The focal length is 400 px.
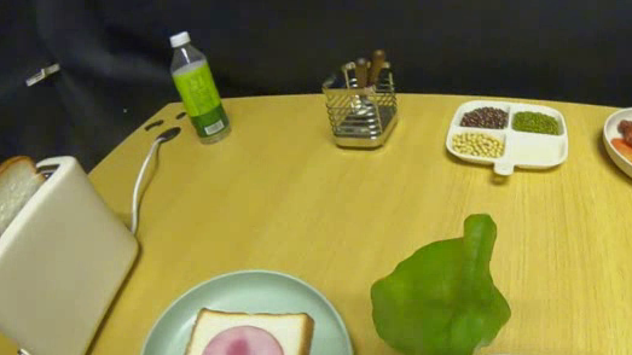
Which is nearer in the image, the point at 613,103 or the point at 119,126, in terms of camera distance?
the point at 613,103

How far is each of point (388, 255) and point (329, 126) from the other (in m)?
0.331

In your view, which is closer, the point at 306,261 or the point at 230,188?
the point at 306,261

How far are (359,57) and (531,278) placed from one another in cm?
56.1

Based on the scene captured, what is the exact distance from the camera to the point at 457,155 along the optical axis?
47.4 cm

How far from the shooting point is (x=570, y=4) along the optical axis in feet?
1.615

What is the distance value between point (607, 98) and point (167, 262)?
2.524 ft

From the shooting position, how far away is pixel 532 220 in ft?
1.205

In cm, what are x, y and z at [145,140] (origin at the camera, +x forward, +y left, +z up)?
(82.1, 38.6, 9.6)

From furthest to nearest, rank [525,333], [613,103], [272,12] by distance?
1. [272,12]
2. [613,103]
3. [525,333]

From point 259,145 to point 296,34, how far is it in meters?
0.271

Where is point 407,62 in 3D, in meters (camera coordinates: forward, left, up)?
(0.687, -0.154, 0.244)

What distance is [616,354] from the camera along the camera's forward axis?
8.43 inches

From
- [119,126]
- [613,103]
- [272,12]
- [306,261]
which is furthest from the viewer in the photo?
[119,126]

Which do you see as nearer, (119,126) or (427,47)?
(427,47)

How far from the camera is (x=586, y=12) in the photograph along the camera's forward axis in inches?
19.23

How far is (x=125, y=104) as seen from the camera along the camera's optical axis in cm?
105.5

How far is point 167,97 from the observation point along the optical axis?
98.6 cm

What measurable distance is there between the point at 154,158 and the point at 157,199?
6.48 inches

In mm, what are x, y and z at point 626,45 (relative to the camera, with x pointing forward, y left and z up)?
(488, -497, 283)

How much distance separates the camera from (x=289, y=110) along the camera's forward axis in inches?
29.46

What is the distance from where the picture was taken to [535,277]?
307 mm

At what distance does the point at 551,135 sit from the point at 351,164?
0.903ft
